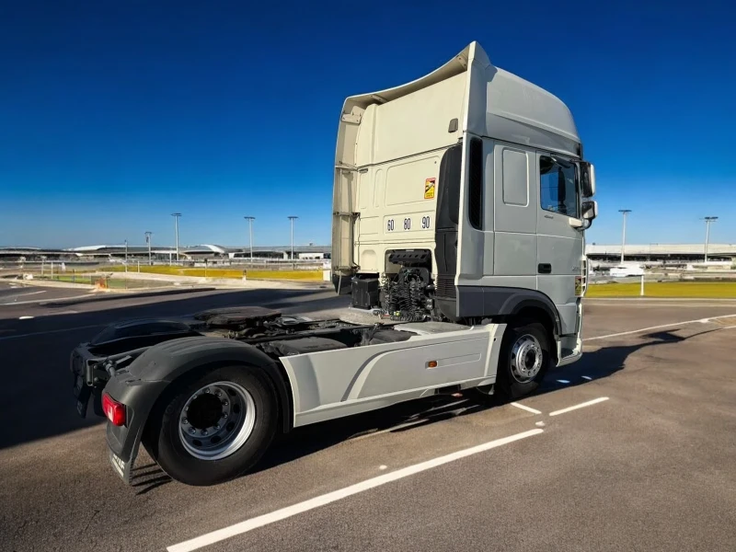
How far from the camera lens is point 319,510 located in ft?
11.0

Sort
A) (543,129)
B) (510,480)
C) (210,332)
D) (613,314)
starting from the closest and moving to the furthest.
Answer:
(510,480), (210,332), (543,129), (613,314)

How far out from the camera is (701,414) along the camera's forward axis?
5602 mm

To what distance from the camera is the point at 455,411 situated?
5594 mm

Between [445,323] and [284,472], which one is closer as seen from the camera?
[284,472]

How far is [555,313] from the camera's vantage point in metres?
6.20

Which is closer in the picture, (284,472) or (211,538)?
(211,538)

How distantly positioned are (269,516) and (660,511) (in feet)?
8.68

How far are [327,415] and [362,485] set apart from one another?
68 centimetres

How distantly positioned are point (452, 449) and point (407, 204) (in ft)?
9.58

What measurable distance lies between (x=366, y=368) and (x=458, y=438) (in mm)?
1217

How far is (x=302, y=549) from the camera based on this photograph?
2.89m

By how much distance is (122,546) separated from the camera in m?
2.90

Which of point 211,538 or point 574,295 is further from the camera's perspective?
point 574,295

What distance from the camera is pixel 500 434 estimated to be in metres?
4.83

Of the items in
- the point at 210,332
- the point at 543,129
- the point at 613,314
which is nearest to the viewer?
the point at 210,332

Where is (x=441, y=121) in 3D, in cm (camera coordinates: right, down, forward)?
(83, -174, 560)

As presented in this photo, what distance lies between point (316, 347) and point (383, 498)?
4.39 feet

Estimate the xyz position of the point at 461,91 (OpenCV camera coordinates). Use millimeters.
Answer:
(1011, -1997, 5363)

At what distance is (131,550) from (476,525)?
2.08 metres

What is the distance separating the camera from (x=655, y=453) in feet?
14.5

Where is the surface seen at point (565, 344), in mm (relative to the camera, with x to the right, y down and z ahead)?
(2633, 915, 6609)

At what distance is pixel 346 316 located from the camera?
20.0ft
